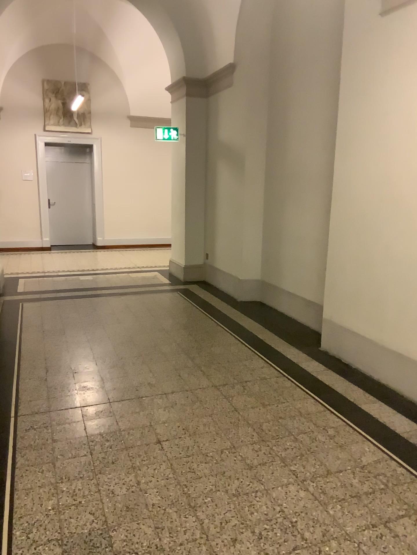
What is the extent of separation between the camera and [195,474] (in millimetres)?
2465

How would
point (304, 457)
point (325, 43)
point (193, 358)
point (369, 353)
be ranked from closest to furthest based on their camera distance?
point (304, 457) < point (369, 353) < point (193, 358) < point (325, 43)

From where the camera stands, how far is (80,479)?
7.88ft

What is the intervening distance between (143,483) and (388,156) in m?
2.79

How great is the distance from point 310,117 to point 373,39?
1243mm

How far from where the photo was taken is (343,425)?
118 inches

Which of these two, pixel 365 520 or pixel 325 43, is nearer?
pixel 365 520

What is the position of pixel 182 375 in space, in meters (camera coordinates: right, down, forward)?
(-0.20, 0.84, 3.75)

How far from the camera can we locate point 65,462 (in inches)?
100

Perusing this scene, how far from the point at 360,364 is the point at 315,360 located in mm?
402

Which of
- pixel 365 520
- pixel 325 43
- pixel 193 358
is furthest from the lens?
pixel 325 43

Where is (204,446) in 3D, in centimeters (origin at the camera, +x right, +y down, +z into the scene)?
(-2, 104, 273)

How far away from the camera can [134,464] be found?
2.55 metres

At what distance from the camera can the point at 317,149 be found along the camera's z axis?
4.72 meters

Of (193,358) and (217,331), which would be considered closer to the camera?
(193,358)

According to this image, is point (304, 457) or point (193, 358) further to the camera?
point (193, 358)

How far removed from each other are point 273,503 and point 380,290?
1.97 metres

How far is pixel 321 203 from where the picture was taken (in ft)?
15.8

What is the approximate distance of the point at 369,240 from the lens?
3.71 meters

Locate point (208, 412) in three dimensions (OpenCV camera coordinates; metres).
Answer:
(0.01, 0.96, 3.15)

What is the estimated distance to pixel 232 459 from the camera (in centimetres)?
260

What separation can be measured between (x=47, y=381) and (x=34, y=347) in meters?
0.81

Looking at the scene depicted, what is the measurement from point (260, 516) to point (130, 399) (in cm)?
141
